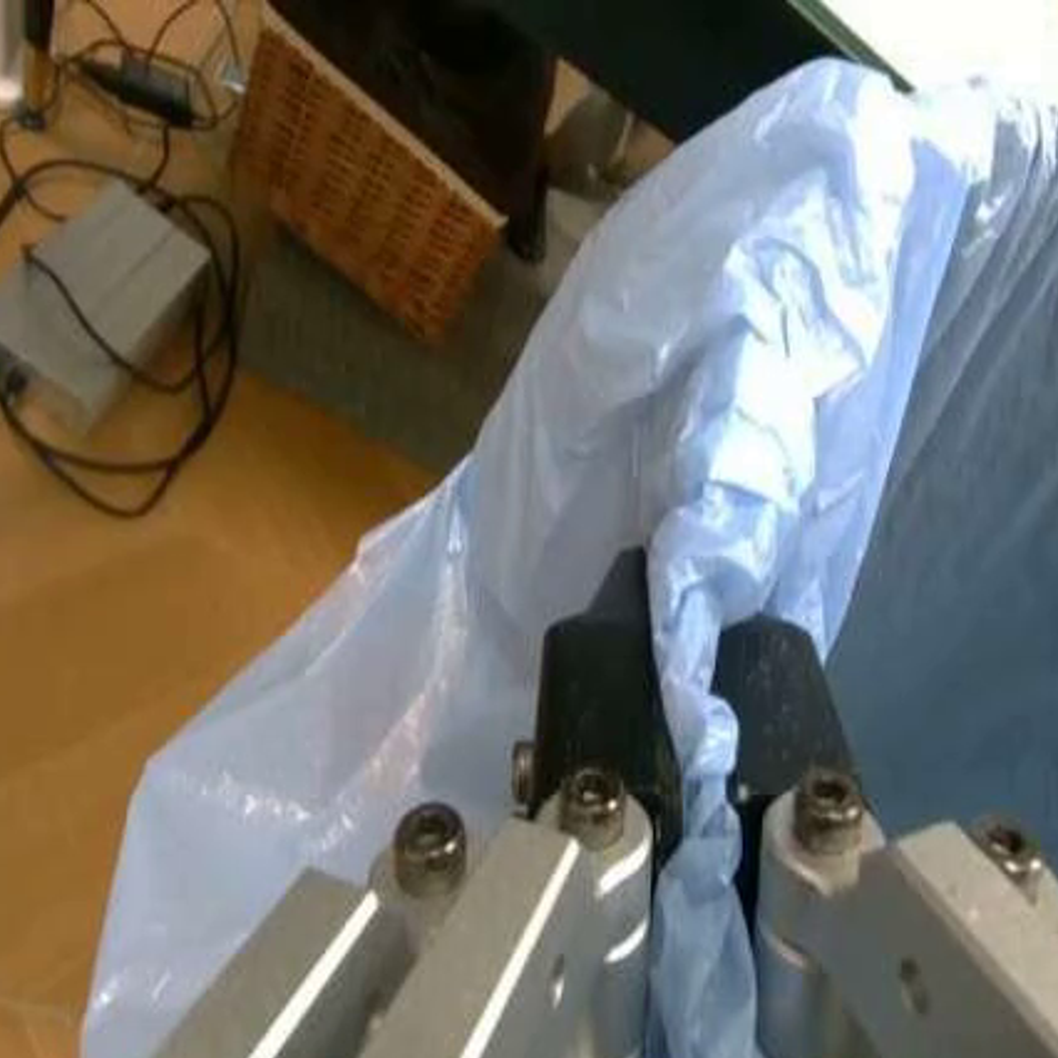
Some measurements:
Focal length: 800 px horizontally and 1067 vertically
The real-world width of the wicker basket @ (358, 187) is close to one hundred sixty-six millimetres.
